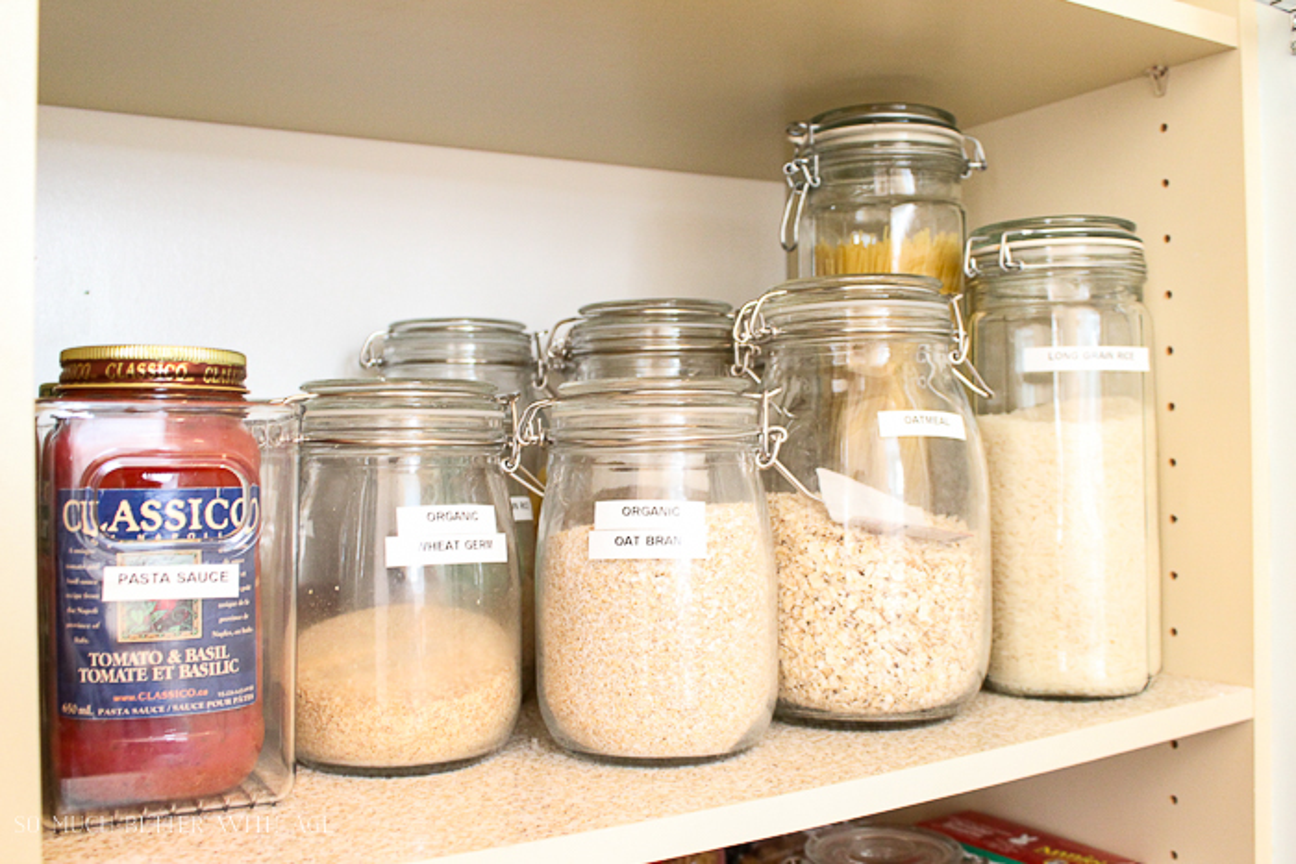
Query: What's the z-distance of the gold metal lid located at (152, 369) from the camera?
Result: ~612mm
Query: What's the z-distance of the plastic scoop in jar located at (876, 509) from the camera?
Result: ~737mm
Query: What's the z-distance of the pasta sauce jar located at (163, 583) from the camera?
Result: ~608mm
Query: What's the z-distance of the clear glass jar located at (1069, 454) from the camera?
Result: ~801mm
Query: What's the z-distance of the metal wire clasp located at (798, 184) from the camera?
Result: ~876mm
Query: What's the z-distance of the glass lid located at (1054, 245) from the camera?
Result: ~825mm
